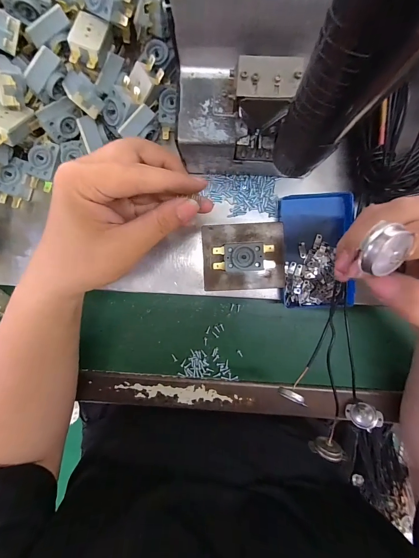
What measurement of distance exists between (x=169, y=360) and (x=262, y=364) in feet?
0.36

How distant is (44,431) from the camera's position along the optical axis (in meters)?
0.27

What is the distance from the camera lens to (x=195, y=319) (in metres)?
0.32

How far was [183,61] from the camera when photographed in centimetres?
19.6

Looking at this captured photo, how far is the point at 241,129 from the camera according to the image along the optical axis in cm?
20.2

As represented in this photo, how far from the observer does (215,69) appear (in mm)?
200

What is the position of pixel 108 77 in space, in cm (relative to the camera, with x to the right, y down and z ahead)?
(-9.5, -19.1, 25.5)

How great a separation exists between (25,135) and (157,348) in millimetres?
252

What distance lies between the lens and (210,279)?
10.40 inches

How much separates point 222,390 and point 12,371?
0.696 feet

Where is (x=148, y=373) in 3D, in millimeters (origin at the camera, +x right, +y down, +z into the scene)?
(-73, 113, 323)

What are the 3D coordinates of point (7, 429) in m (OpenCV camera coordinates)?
(-0.185, 0.138, 0.247)

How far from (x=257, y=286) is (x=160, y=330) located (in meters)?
0.13

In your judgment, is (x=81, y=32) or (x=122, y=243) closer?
(x=122, y=243)

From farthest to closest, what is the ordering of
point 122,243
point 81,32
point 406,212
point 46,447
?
point 46,447 > point 81,32 > point 122,243 > point 406,212

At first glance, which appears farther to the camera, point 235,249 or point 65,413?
point 65,413

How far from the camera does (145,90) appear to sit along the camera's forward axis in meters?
0.25

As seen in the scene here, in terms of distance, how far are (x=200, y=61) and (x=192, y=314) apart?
0.23 meters

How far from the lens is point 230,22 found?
0.18 meters

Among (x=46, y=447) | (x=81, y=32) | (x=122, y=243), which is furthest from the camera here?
(x=46, y=447)

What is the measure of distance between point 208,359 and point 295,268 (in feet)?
0.47

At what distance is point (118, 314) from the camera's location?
320 millimetres

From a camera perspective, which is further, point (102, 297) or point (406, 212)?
point (102, 297)
